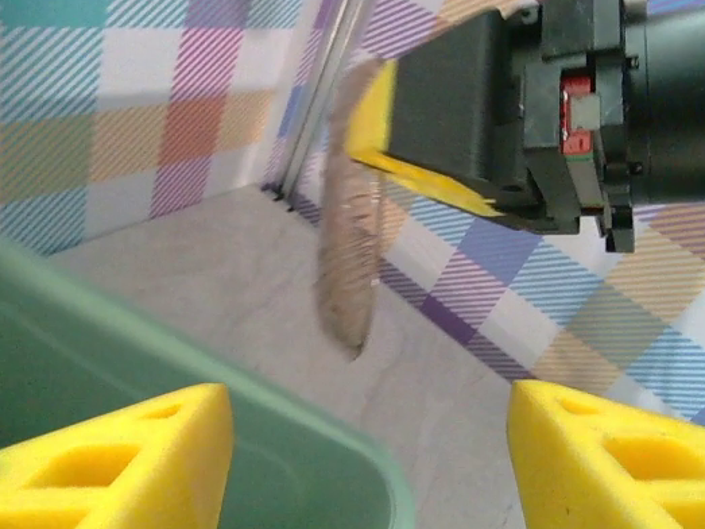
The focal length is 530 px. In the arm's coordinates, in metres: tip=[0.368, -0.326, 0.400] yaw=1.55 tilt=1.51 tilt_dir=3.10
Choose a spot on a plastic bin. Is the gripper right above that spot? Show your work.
Plastic bin: pixel (43, 354)
Where the gripper would land: below the picture
Error right in the picture ≈ -0.132 m
Error up in the picture ≈ 0.183 m
Picture right, in the arm's axes = (cos(yaw), sin(yaw)) = (cos(1.55), sin(1.55)) = (0.021, 1.000)
Picture up, in the arm's axes = (-sin(yaw), cos(yaw)) = (-1.000, 0.021)
Move = error right × picture right + error up × picture up = -0.132 × (0.021, 1.000) + 0.183 × (-1.000, 0.021) = (-0.186, -0.128) m
Target = tip + move = (0.368, -0.326) + (-0.186, -0.128) = (0.182, -0.454) m
Distance to move = √((-0.186)² + (-0.128)²) = 0.226 m
Lined up (within 0.02 m)? 0.226 ≥ 0.02, so no
